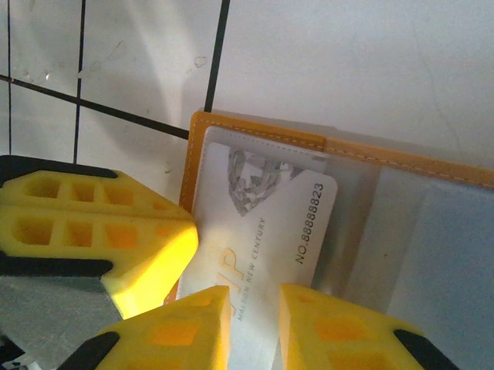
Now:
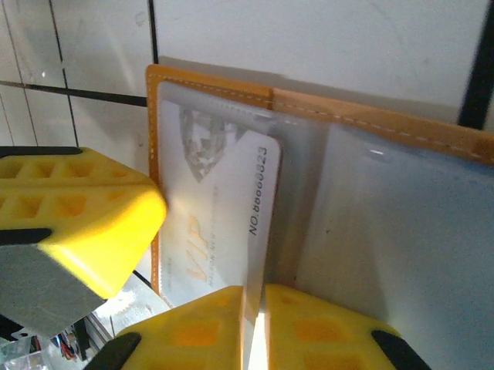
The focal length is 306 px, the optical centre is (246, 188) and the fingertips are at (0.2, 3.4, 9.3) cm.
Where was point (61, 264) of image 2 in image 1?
[112, 296]
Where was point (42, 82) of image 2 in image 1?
[41, 84]
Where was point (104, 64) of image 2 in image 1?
[141, 89]
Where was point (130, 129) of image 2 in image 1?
[159, 155]
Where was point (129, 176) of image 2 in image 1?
[170, 209]
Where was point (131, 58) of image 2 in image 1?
[179, 92]
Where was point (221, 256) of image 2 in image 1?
[259, 286]
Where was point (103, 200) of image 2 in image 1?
[153, 234]
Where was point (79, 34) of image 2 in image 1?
[113, 53]
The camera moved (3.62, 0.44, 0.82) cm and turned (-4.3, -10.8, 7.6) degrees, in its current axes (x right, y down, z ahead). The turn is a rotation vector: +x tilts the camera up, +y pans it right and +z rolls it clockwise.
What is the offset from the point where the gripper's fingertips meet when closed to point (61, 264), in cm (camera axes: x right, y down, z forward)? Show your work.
Same point in image 1: (112, 296)
Lens distortion: small
Corrected for the turn = (112, 296) rotated by (4.3, 10.8, -7.6) degrees = (191, 277)
Parallax in x = 191 − 61 = 130 px
Pixels from centre = 191 − 246 = -55 px
Depth = (focal length × move right − pixels from centre × move ahead) ÷ parallax = (306 × 3.62 − (-55) × 0.82) ÷ 130 = (1107.72 − (-45.1)) ÷ 130 = 1152.82 ÷ 130 = 8.9 cm
Right of the camera = (x − centre x) × depth ÷ focal length = (61 − 246) × 8.9 ÷ 306 = -5.4 cm
Down from the camera = (y − centre y) × depth ÷ focal length = (264 − 188) × 8.9 ÷ 306 = 2.2 cm
Offset = (right, down, depth) − fingertips = (-5.4, 2.2, 8.9) − (0.2, 3.4, 9.3) = (-5.6, -1.2, -0.4) cm
Between the fingers? no
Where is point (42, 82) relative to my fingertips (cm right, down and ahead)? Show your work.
Same point in image 1: (41, 84)
Lens distortion: small
Corrected for the turn = (41, 84) rotated by (4.3, 10.8, -7.6) degrees = (100, 92)
Parallax in x = 100 − 42 = 58 px
Pixels from centre = 100 − 246 = -146 px
Depth = (focal length × move right − pixels from centre × move ahead) ÷ parallax = (306 × 3.62 − (-146) × 0.82) ÷ 58 = (1107.72 − (-119.72)) ÷ 58 = 1227.44 ÷ 58 = 21.2 cm
Right of the camera ≈ -14.4 cm
Down from the camera ≈ -7.4 cm
Offset = (right, down, depth) − fingertips = (-14.4, -7.4, 21.2) − (0.2, 3.4, 9.3) = (-14.6, -10.8, 11.9) cm
Between the fingers? no
